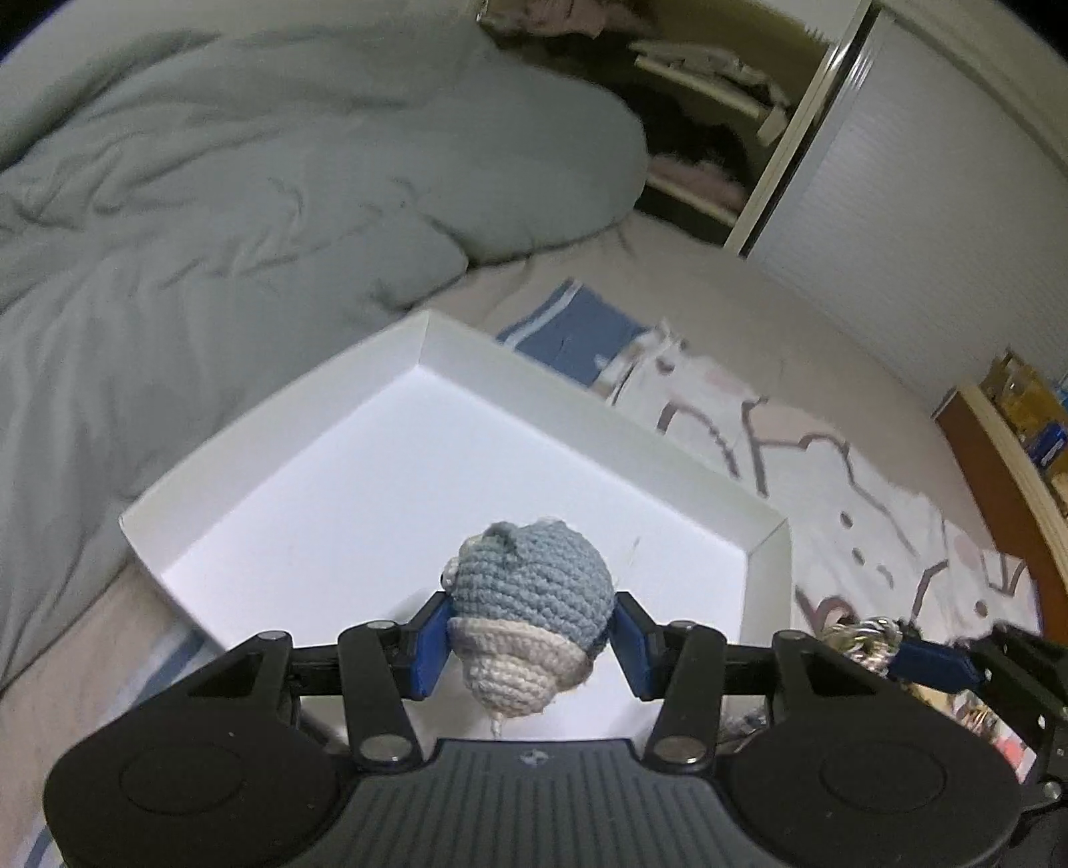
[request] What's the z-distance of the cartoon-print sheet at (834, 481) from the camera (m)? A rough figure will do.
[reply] 0.47
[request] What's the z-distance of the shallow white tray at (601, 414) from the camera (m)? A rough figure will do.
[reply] 0.34
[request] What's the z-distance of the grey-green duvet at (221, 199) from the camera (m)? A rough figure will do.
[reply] 0.27
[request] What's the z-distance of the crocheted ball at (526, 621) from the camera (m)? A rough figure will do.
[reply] 0.13
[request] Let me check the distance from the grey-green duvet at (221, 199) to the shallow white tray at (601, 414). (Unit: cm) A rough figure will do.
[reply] 33
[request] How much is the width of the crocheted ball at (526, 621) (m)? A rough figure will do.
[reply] 0.05
